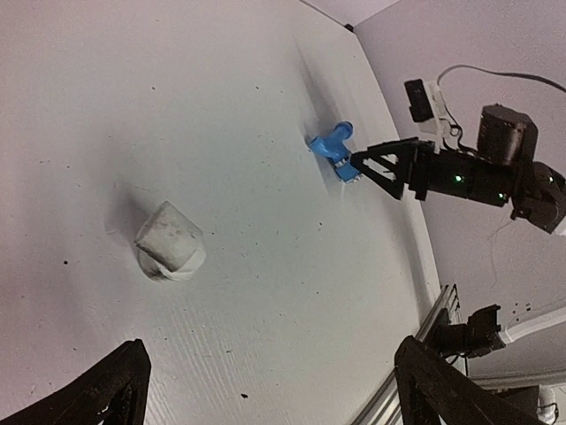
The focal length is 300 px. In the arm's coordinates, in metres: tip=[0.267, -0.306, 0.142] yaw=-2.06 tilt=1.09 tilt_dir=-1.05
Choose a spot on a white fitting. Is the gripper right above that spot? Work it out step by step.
White fitting: pixel (172, 252)
Going straight down, the gripper lands at: (136, 336)
Error right in the image ≈ -0.003 m
Error up in the image ≈ 0.052 m
Image right, in the arm's axes = (cos(yaw), sin(yaw)) = (cos(-2.06), sin(-2.06)) = (-0.470, -0.883)
Image up, in the arm's axes = (-sin(yaw), cos(yaw)) = (0.883, -0.470)
Move = error right * image right + error up * image up = -0.003 * (-0.470, -0.883) + 0.052 * (0.883, -0.470) = (0.047, -0.022) m
New position = tip + move = (0.267, -0.306) + (0.047, -0.022) = (0.314, -0.328) m
Distance to move = sqrt(0.047^2 + (-0.022)^2) = 0.052 m
Lined up (within 0.02 m)? 0.052 >= 0.02, so no
